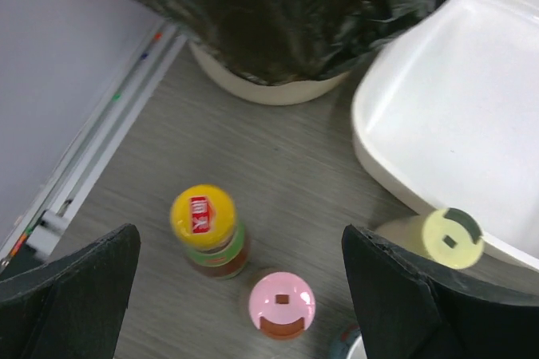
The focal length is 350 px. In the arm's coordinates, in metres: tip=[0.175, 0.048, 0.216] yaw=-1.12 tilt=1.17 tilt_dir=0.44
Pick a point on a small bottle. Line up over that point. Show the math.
Small bottle: at (208, 229)
Where the gripper would land: (243, 251)
Offset right in the picture ≈ -0.018 m
Offset up in the picture ≈ 0.006 m
Picture right, in the arm's axes = (cos(yaw), sin(yaw)) = (cos(-1.12), sin(-1.12)) = (0.436, -0.900)
Picture up, in the arm's axes = (-sin(yaw), cos(yaw)) = (0.900, 0.436)
Move = offset right * picture right + offset up * picture up = -0.018 * (0.436, -0.900) + 0.006 * (0.900, 0.436) = (-0.002, 0.019) m
New position = tip + move = (0.175, 0.048) + (-0.002, 0.019) = (0.173, 0.067) m
Length of the move = sqrt((-0.002)^2 + 0.019^2) = 0.019 m
Lined up before the move (within 0.02 m)? 0.019 < 0.02, so yes
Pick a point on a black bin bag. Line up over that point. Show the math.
Black bin bag: at (281, 41)
Where the gripper would land: (243, 251)
Offset right in the picture ≈ 0.026 m
Offset up in the picture ≈ 0.150 m
Picture right, in the arm's axes = (cos(yaw), sin(yaw)) = (cos(-1.12), sin(-1.12)) = (0.436, -0.900)
Picture up, in the arm's axes = (-sin(yaw), cos(yaw)) = (0.900, 0.436)
Move = offset right * picture right + offset up * picture up = 0.026 * (0.436, -0.900) + 0.150 * (0.900, 0.436) = (0.146, 0.042) m
New position = tip + move = (0.175, 0.048) + (0.146, 0.042) = (0.321, 0.090) m
Length of the move = sqrt(0.146^2 + 0.042^2) = 0.152 m
Lined up before the move (within 0.02 m)? 0.152 >= 0.02, so no
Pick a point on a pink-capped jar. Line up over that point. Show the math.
Pink-capped jar: at (281, 301)
Where the gripper would land: (243, 251)
Offset right in the picture ≈ 0.026 m
Offset up in the picture ≈ -0.028 m
Picture right, in the arm's axes = (cos(yaw), sin(yaw)) = (cos(-1.12), sin(-1.12)) = (0.436, -0.900)
Picture up, in the arm's axes = (-sin(yaw), cos(yaw)) = (0.900, 0.436)
Move = offset right * picture right + offset up * picture up = 0.026 * (0.436, -0.900) + (-0.028) * (0.900, 0.436) = (-0.014, -0.036) m
New position = tip + move = (0.175, 0.048) + (-0.014, -0.036) = (0.161, 0.012) m
Length of the move = sqrt((-0.014)^2 + (-0.036)^2) = 0.039 m
Lined up before the move (within 0.02 m)? 0.039 >= 0.02, so no
